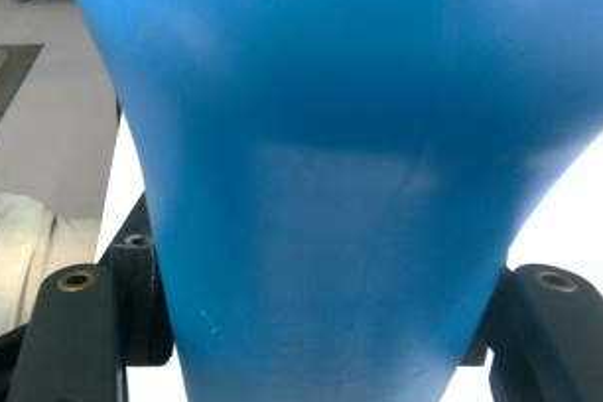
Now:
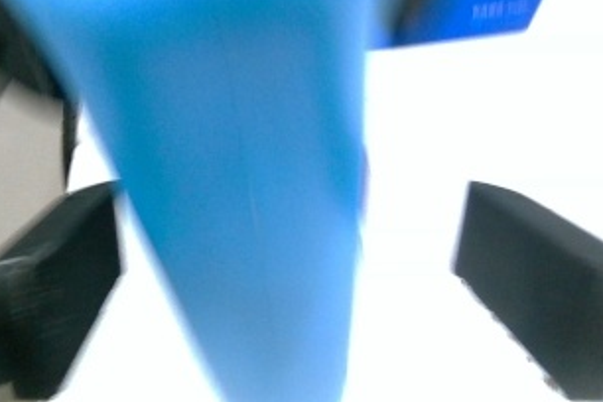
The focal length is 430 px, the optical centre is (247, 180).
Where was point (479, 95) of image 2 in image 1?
hidden
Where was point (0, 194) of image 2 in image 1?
[16, 171]
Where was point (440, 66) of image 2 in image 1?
hidden
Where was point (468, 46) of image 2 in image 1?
hidden
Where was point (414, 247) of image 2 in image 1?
hidden
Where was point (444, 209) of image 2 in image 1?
hidden
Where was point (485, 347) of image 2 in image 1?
hidden
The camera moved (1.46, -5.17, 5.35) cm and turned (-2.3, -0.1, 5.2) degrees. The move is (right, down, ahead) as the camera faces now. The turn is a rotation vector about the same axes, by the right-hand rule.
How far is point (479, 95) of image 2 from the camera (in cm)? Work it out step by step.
Match in image 1: hidden, so can't triangulate
Depth ≈ 32.1 cm
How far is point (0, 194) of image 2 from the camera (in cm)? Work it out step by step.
Match in image 1: (16, 171)
Lens distortion: small
Corrected for the turn = (16, 171) rotated by (2.3, 0.1, -5.2) degrees = (16, 175)
Shift in y = 175 − 194 = -19 px
Pixels from centre = 175 − 180 = -5 px
Depth = (focal length × move down − pixels from centre × move ahead) / shift = (430 × (-5.17) − (-5) × 5.35) / (-19) = (-2223.1 − (-26.75)) / (-19) = -2196.35 / (-19) = 115.6 cm
